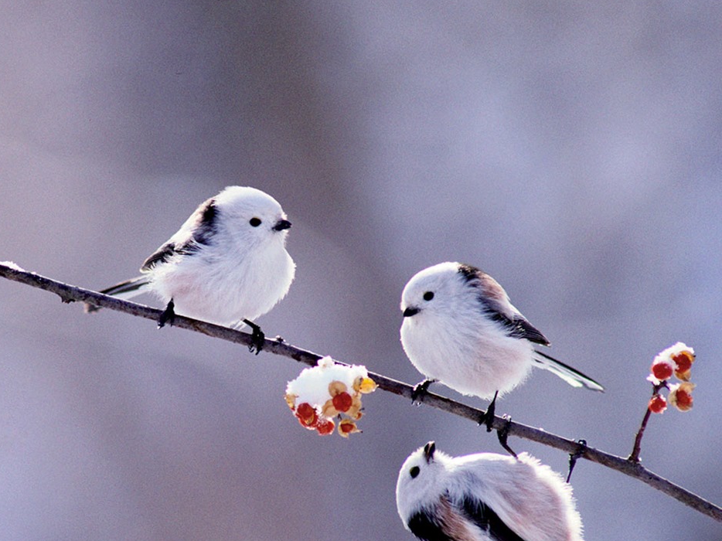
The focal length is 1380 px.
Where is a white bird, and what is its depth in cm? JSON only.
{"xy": [221, 262], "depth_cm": 56.0}
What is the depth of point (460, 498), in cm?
51.3
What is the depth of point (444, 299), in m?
0.543
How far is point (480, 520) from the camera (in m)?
0.504
